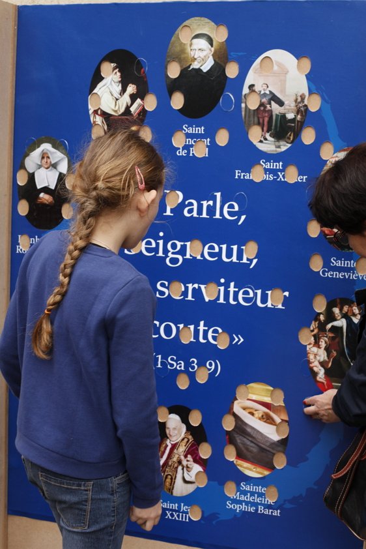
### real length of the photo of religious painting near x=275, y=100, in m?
0.23m

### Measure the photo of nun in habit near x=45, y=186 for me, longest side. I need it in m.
0.21m

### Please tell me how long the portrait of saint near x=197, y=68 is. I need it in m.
0.23m

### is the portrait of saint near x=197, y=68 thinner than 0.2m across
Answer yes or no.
yes

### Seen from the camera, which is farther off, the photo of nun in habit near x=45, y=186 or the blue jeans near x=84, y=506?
the photo of nun in habit

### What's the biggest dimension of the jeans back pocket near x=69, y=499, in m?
0.14m

